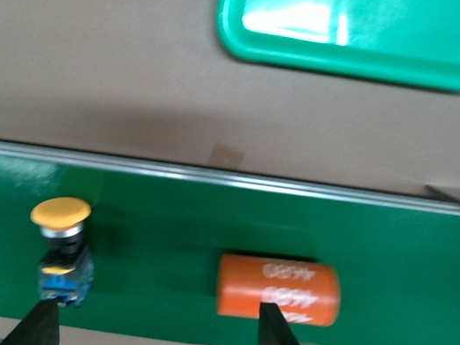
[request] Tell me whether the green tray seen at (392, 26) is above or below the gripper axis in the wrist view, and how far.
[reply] up 17.4 centimetres
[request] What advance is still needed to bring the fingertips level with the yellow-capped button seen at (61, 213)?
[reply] about 7.9 centimetres
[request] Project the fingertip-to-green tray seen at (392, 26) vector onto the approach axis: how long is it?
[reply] about 12.6 centimetres
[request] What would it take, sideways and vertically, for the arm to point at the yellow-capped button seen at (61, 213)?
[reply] left 7.4 centimetres, up 3.2 centimetres
